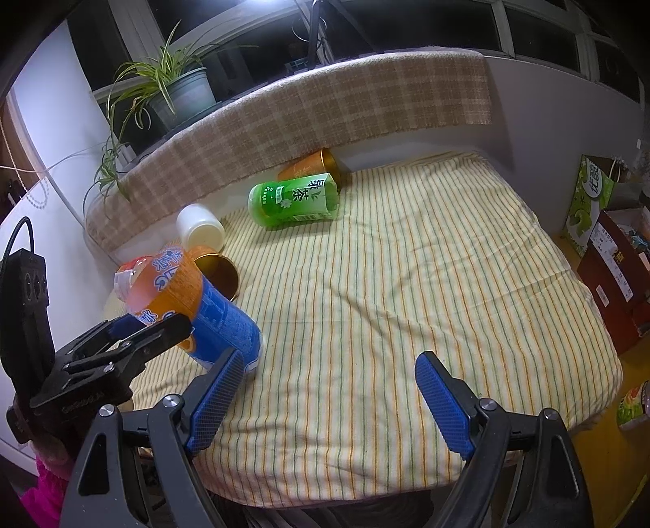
Question: Okay, the spot at (519, 228) versus the spot at (292, 217): which one's closer to the camera?
Answer: The spot at (519, 228)

Question: depth of the spot at (224, 163)
A rough figure will do.
Answer: About 37 centimetres

Question: The spot at (193, 187) vs the spot at (200, 238): how much deeper into the scene is the first? A rough figure will do.
Answer: About 6 centimetres

Question: Which lies at a shorter distance from the camera: the spot at (475, 108) or the spot at (404, 288)?
Answer: The spot at (404, 288)

Question: Not the pixel distance, the real one: how far is the spot at (224, 163) from the spot at (193, 187)? A rough figure will do.
Answer: About 8 centimetres

